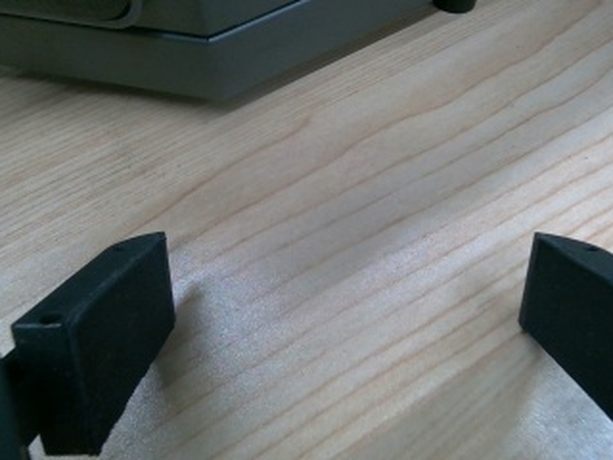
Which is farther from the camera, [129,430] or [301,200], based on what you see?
[301,200]

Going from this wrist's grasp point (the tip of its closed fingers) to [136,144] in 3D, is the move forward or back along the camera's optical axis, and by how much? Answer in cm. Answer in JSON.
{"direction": "forward", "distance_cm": 3.3}

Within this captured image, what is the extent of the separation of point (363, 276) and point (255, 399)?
4.4cm

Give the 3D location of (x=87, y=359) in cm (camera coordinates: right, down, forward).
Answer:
(-3.3, 2.0, 6.3)

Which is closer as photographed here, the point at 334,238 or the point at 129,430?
the point at 129,430

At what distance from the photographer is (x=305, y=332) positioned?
111 millimetres

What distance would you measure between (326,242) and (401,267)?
2.3 centimetres

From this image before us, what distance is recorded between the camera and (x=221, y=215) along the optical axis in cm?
13.1

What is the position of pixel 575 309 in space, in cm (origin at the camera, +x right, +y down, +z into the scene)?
(5.0, 1.5, 7.7)

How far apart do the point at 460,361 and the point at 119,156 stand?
0.414 feet

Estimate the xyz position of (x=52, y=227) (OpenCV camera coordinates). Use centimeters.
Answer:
(-8.0, -0.1, 13.0)

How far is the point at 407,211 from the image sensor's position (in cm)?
12.9

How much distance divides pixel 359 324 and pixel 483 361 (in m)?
0.033

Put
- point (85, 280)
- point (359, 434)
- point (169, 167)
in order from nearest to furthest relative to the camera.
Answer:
point (85, 280)
point (359, 434)
point (169, 167)

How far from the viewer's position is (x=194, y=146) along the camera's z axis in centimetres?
14.6

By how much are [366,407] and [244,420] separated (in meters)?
0.030

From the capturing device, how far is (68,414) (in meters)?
0.063

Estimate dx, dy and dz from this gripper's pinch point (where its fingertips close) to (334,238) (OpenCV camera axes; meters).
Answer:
(-0.001, -0.005, 0.012)

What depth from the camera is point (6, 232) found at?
12.9 cm

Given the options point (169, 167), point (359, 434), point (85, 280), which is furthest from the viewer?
point (169, 167)

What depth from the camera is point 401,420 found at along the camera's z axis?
3.93 inches

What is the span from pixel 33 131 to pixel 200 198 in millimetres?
73

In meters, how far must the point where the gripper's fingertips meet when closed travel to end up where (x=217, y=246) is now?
0.038

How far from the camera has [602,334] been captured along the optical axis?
0.072 metres

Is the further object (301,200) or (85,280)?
(301,200)

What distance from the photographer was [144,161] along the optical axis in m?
0.143

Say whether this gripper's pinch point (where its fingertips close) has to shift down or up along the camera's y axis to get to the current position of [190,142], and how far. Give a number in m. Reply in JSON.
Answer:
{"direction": "up", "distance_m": 0.038}
